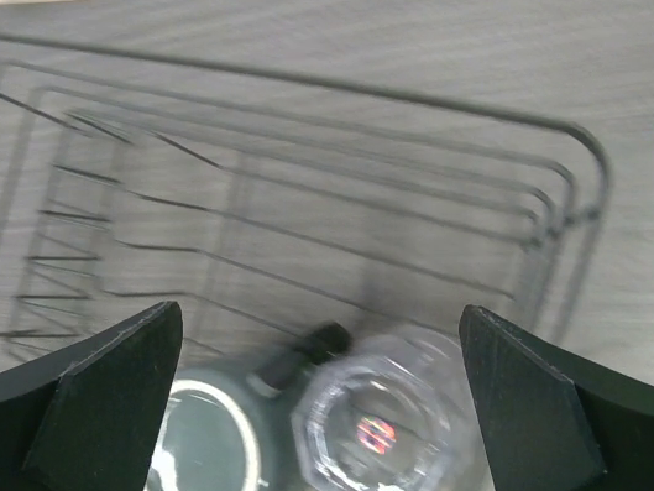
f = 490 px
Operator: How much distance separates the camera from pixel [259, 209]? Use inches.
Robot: It's 13.6 in away.
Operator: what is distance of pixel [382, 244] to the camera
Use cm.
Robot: It's 31.1 cm away.
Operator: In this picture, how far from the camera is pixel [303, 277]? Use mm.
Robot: It's roughly 328 mm from the lens.
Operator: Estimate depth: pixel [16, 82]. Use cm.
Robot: 44.8 cm.
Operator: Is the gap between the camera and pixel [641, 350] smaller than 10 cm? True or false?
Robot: false
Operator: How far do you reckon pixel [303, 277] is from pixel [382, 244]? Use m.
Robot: roughly 0.059 m
